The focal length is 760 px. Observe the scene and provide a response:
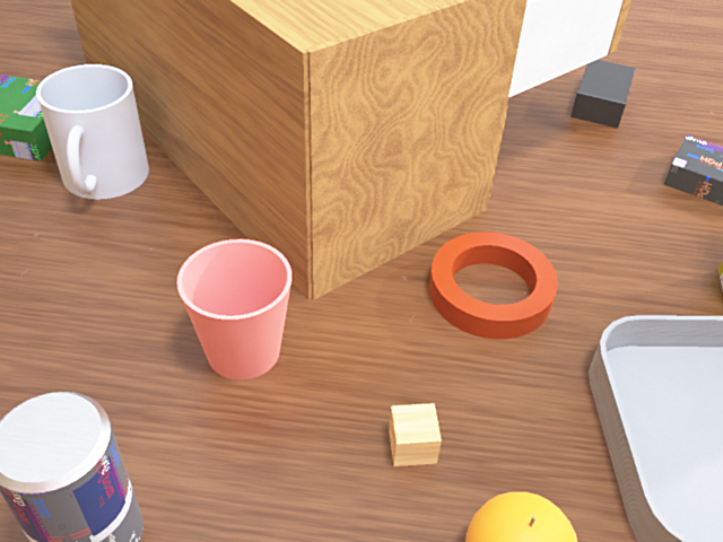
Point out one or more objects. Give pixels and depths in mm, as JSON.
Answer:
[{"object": "cup", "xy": [236, 293], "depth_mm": 625}, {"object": "box", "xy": [716, 174], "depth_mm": 782}, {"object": "mug", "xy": [94, 131], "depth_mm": 709}]

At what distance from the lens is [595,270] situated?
713mm

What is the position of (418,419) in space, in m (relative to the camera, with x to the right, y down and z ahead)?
(0.041, 0.108, 0.548)

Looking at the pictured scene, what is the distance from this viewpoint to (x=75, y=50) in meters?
0.969

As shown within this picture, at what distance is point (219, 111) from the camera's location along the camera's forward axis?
0.656 m

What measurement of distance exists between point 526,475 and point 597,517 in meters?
0.056

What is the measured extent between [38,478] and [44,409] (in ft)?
0.148

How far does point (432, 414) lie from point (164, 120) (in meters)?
0.428

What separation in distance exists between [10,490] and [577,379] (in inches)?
16.65

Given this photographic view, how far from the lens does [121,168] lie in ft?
2.456

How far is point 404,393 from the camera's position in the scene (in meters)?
0.604

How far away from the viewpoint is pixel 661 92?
3.124 ft

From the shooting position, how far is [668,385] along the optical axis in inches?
24.18

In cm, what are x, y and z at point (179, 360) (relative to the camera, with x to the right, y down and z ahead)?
(-14.8, 7.3, 62.0)

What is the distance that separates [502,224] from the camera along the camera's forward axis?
75.7 cm
